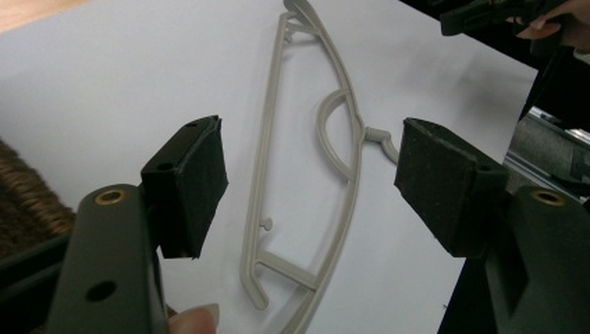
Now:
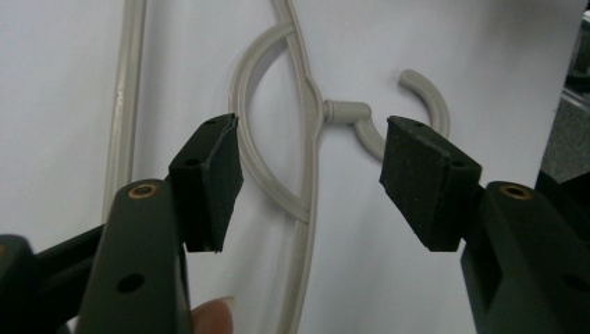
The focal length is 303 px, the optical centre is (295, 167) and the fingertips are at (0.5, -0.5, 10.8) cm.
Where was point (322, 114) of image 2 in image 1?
[364, 133]
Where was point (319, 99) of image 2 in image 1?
[363, 125]
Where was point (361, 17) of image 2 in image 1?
[387, 91]
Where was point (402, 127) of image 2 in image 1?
[421, 129]
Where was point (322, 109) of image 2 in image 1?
[364, 130]
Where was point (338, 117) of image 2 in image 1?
[373, 136]
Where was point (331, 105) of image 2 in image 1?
[370, 129]
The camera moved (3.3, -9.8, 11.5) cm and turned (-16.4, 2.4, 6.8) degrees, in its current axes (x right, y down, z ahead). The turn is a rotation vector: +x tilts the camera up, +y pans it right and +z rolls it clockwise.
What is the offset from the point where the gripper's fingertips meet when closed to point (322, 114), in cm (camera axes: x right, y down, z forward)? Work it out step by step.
Same point in image 1: (364, 133)
Lens distortion: small
Without the rotation = (364, 133) rotated by (16.4, -2.4, -6.8) degrees = (346, 32)
Disparity in y = 32 - 114 = -82 px
Pixels from centre = 32 - 167 = -135 px
Depth = (focal length · move down - pixels from centre · move ahead) / disparity = (303 · (-9.8) - (-135) · 11.5) / (-82) = (-2969.4 - (-1552.5)) / (-82) = -1416.9 / (-82) = 17.3 cm
Right of the camera = (x - centre x) · depth / focal length = (322 - 295) · 17.3 / 303 = 1.5 cm
Down from the camera = (y - centre y) · depth / focal length = (114 - 167) · 17.3 / 303 = -3.0 cm
Offset = (right, down, depth) - fingertips = (1.5, -3.0, 17.3) - (0.5, -0.5, 10.8) = (1.0, -2.5, 6.5) cm
Would the fingertips close on that exact spot? no
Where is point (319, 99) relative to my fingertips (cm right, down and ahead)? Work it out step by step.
Same point in image 1: (363, 125)
Lens distortion: small
Without the rotation = (363, 125) rotated by (16.4, -2.4, -6.8) degrees = (344, 23)
Disparity in y = 23 - 99 = -76 px
Pixels from centre = 23 - 167 = -144 px
Depth = (focal length · move down - pixels from centre · move ahead) / disparity = (303 · (-9.8) - (-144) · 11.5) / (-76) = (-2969.4 - (-1656)) / (-76) = -1313.4 / (-76) = 17.3 cm
Right of the camera = (x - centre x) · depth / focal length = (319 - 295) · 17.3 / 303 = 1.4 cm
Down from the camera = (y - centre y) · depth / focal length = (99 - 167) · 17.3 / 303 = -3.9 cm
Offset = (right, down, depth) - fingertips = (1.4, -3.9, 17.3) - (0.5, -0.5, 10.8) = (0.9, -3.4, 6.5) cm
Would the fingertips close on that exact spot? no
